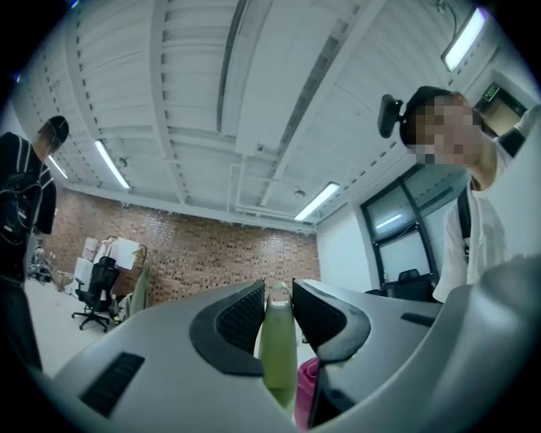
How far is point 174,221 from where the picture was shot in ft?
7.773

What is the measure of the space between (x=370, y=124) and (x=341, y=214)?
6.063ft

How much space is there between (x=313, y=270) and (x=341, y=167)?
2.381m

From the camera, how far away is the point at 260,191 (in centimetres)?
258.7

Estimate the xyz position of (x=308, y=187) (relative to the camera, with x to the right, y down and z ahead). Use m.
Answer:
(0.666, -0.588, 2.463)

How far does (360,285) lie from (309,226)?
194.0 centimetres

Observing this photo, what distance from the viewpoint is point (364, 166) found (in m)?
1.922

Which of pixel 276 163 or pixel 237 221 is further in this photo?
pixel 237 221

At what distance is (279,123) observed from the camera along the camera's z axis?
1.133m

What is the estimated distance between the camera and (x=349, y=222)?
241.3cm

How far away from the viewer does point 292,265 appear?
9.289 feet

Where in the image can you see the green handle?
[276, 348]

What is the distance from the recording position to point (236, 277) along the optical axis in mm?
2322

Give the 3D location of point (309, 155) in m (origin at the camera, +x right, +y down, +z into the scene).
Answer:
(0.532, -0.958, 1.836)

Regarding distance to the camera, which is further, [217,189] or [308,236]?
[308,236]

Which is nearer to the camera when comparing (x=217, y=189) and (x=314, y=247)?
(x=217, y=189)

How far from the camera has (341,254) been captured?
2.457 meters

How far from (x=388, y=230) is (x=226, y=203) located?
3455 millimetres
